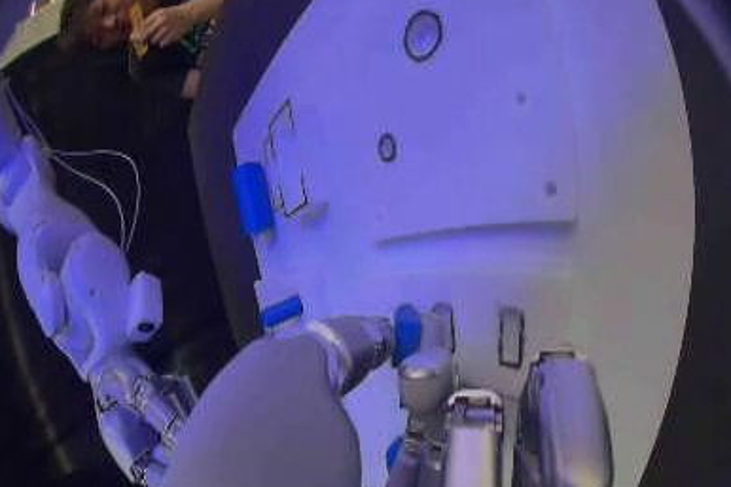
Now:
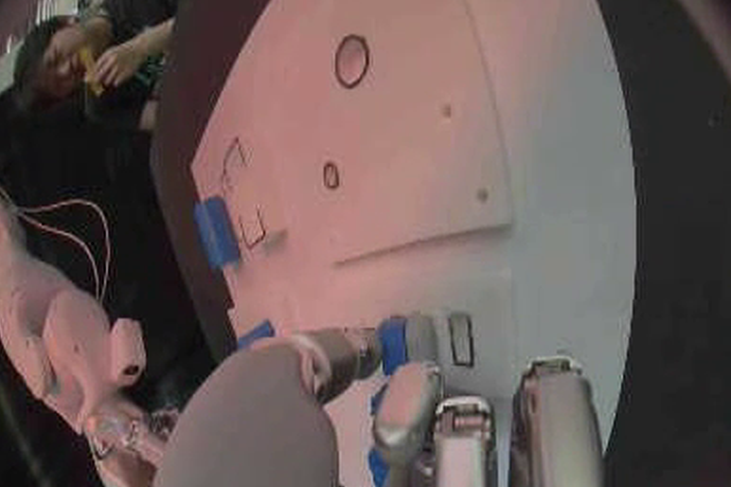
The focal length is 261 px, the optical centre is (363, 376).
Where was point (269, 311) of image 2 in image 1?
[300, 286]
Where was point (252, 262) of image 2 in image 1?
[288, 232]
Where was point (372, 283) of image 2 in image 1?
[419, 266]
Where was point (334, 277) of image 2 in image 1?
[377, 255]
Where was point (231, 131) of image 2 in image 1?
[282, 95]
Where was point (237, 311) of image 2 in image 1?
[264, 283]
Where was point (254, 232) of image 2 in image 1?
[295, 199]
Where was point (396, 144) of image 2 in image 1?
[463, 124]
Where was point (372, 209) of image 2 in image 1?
[429, 187]
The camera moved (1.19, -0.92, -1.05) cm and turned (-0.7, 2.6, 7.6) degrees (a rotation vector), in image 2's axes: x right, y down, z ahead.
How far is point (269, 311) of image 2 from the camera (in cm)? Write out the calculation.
In image 1: (300, 286)
Lens distortion: too large to triangulate
Depth ≈ 22.1 cm
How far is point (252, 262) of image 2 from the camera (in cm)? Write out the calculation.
In image 1: (288, 232)
Lens distortion: too large to triangulate
Depth ≈ 20.9 cm
